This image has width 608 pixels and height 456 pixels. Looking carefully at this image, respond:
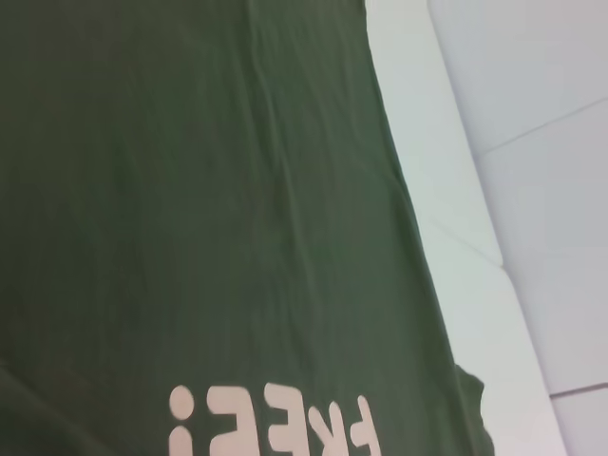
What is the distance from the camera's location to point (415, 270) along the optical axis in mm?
495

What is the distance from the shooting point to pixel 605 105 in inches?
30.78

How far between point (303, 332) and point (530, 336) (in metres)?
0.55

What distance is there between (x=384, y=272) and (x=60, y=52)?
0.28 m

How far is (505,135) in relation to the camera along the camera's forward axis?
0.85 metres

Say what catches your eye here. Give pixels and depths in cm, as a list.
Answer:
- white table [467,256]: 66.9 cm

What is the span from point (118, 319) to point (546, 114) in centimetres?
75.9

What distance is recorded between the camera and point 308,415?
0.997 ft

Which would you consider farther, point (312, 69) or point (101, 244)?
point (312, 69)

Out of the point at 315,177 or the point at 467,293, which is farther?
the point at 467,293

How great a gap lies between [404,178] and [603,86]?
410 millimetres

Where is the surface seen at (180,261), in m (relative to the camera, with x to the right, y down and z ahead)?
(-0.053, 0.014, 0.265)

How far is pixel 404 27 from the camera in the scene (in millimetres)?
798

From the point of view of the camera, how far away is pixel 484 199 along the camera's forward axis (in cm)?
84.7

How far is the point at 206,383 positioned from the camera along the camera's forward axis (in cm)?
25.1

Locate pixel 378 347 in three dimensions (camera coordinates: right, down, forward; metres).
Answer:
(0.056, 0.079, 0.396)

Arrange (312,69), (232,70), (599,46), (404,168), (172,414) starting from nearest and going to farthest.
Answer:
(172,414)
(232,70)
(312,69)
(404,168)
(599,46)

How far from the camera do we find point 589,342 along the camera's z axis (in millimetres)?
733
